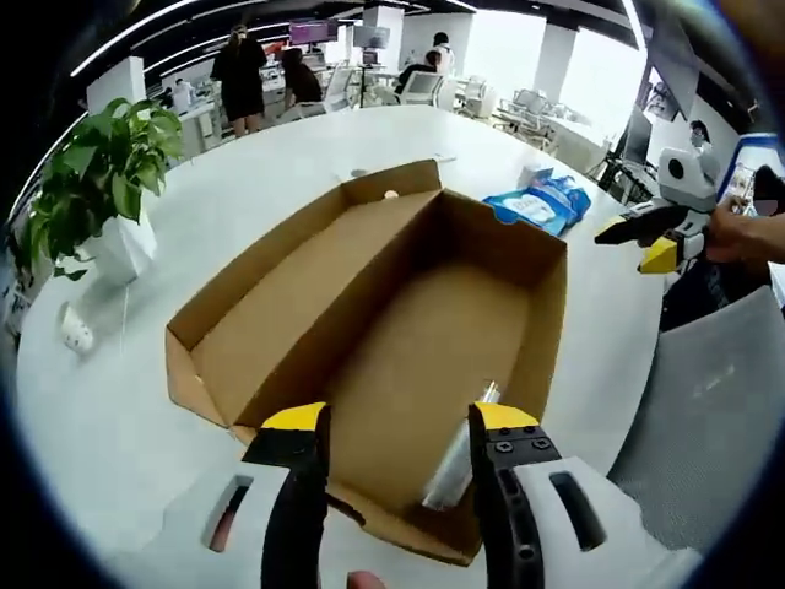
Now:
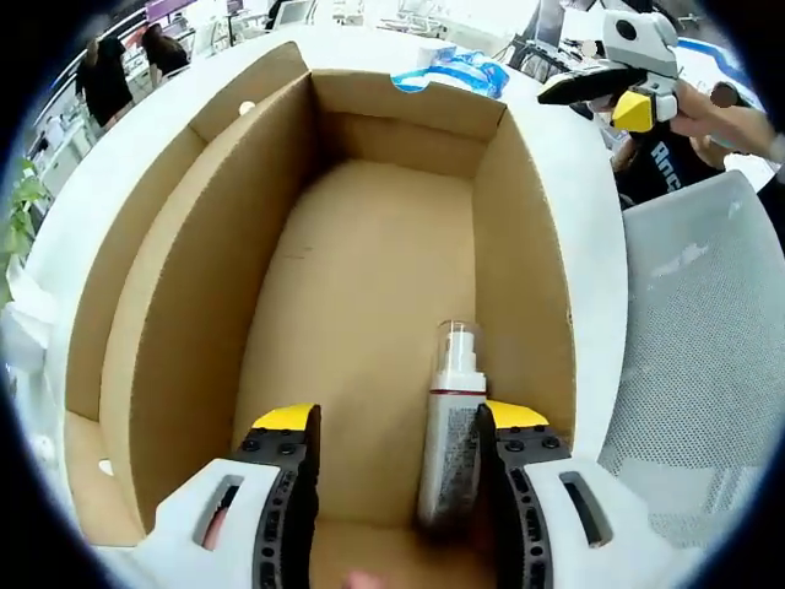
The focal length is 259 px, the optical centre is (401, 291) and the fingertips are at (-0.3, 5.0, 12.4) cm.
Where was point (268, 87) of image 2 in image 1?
[410, 188]
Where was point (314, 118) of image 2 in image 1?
[436, 221]
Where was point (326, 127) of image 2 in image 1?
[443, 230]
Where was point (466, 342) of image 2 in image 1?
[494, 397]
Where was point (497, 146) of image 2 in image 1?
[551, 275]
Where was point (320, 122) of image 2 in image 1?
[440, 225]
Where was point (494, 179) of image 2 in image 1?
[545, 298]
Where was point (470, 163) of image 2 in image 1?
[534, 281]
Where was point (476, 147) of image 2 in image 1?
[540, 270]
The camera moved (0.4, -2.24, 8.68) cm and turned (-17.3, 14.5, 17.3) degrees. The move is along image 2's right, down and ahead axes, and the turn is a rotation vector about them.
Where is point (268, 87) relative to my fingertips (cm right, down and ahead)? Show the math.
In image 1: (410, 188)
Lens distortion: too large to triangulate
Depth by eye ≈ 14.2 cm
Right of the camera ≈ -11.1 cm
Down from the camera ≈ -16.9 cm
Offset = (right, down, depth) - fingertips = (-11.1, -16.9, 14.2) - (-0.3, 5.0, 12.4) = (-10.8, -21.9, 1.8) cm
Between the fingers? no
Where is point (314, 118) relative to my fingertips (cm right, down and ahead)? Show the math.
In image 1: (436, 221)
Lens distortion: too large to triangulate
Depth by eye ≈ 16.7 cm
Right of the camera ≈ -7.1 cm
Down from the camera ≈ -14.1 cm
Offset = (right, down, depth) - fingertips = (-7.1, -14.1, 16.7) - (-0.3, 5.0, 12.4) = (-6.8, -19.1, 4.3) cm
Between the fingers? no
